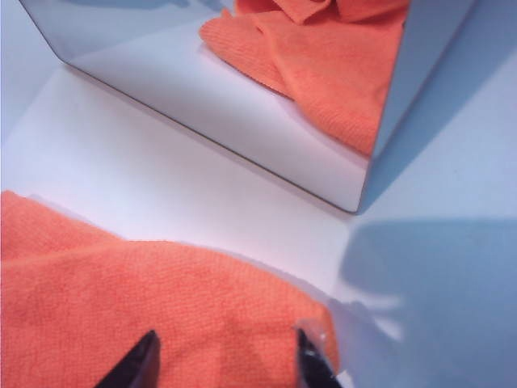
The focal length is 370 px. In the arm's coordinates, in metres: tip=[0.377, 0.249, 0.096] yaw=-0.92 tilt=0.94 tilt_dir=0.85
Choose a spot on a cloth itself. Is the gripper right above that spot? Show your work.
Cloth itself: at (85, 290)
Going straight down, the gripper lands at: (262, 336)
Gap right in the image ~ -0.078 m
Gap up in the image ~ 0.016 m
Image right, in the arm's axes = (cos(yaw), sin(yaw)) = (cos(-0.92), sin(-0.92)) = (0.606, -0.796)
Image up, in the arm's axes = (-sin(yaw), cos(yaw)) = (0.796, 0.606)
Move = gap right * image right + gap up * image up = -0.078 * (0.606, -0.796) + 0.016 * (0.796, 0.606) = (-0.035, 0.072) m
Goal = tip + move = (0.377, 0.249) + (-0.035, 0.072) = (0.342, 0.321) m
Length of the move = sqrt((-0.035)**2 + 0.072**2) = 0.080 m
Lined up (within 0.02 m)? 0.080 >= 0.02, so no
